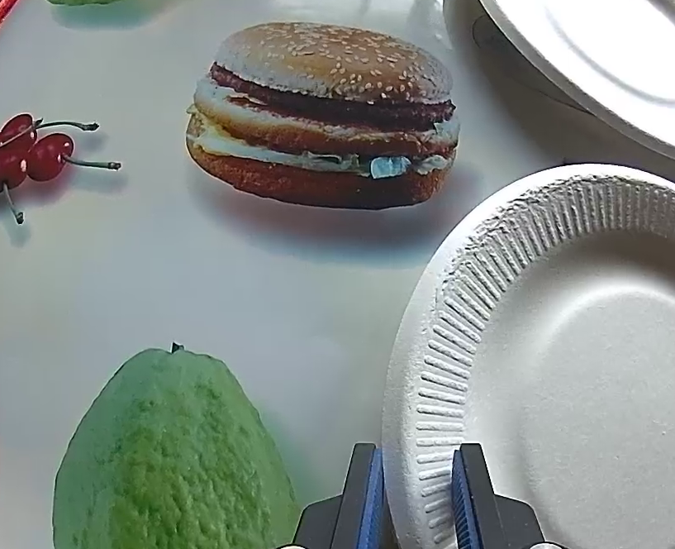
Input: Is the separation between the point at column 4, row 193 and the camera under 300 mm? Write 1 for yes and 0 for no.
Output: 1
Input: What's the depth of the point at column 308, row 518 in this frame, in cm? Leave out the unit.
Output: 9.0
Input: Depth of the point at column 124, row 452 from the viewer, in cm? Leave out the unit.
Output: 12.8
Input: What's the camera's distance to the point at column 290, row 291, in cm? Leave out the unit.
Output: 15.0
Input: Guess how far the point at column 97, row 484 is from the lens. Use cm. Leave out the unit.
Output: 12.4
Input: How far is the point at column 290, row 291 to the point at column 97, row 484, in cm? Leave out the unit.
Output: 8.1
